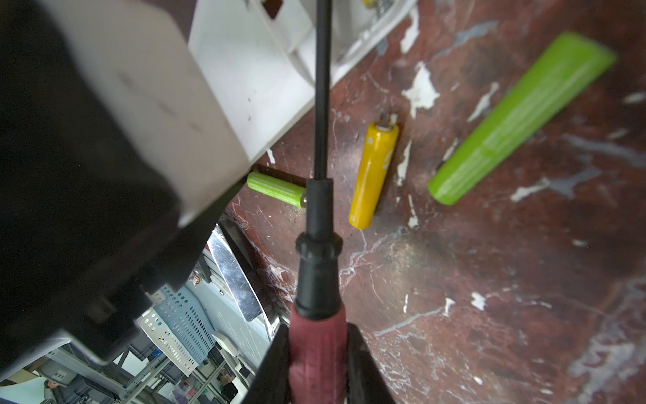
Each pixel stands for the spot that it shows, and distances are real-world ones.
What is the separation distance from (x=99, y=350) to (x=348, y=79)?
0.406ft

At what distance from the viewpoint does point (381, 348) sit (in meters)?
0.161

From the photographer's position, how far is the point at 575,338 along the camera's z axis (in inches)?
3.08

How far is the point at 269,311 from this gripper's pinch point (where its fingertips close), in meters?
0.166

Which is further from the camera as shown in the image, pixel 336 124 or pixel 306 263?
pixel 336 124

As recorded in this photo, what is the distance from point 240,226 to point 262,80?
5.70 inches

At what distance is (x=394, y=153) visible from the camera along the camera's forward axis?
3.34 inches

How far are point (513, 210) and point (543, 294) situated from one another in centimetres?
3.2

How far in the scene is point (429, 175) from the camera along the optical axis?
0.266 feet

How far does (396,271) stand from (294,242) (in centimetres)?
7.3

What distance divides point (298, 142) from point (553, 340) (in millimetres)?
125

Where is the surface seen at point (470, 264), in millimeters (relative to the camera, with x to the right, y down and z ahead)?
(61, 22, 89)

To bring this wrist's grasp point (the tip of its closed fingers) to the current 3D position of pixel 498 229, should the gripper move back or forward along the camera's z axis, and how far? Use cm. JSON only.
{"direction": "back", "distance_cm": 1.8}

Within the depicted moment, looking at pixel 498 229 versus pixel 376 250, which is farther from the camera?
pixel 376 250

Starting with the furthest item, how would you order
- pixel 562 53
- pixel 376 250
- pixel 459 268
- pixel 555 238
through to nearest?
pixel 376 250
pixel 459 268
pixel 555 238
pixel 562 53

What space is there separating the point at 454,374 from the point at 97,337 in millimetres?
167

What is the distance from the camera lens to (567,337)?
3.14 inches

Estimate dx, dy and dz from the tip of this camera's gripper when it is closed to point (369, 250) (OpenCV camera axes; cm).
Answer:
(3.0, -2.7, 2.5)

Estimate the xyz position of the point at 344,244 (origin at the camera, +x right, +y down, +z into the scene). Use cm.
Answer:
(1.7, 2.2, 12.9)

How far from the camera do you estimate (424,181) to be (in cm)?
8.3

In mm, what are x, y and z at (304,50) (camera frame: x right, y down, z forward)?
(-3, -45, 71)

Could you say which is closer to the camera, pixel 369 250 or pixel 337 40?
pixel 337 40

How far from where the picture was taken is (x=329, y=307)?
0.073 metres

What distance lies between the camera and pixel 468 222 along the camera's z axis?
81 millimetres

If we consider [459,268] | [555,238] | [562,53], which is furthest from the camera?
[459,268]

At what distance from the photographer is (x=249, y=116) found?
0.320ft

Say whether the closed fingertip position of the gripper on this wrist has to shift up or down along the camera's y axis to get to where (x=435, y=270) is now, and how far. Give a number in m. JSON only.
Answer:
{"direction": "up", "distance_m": 0.023}
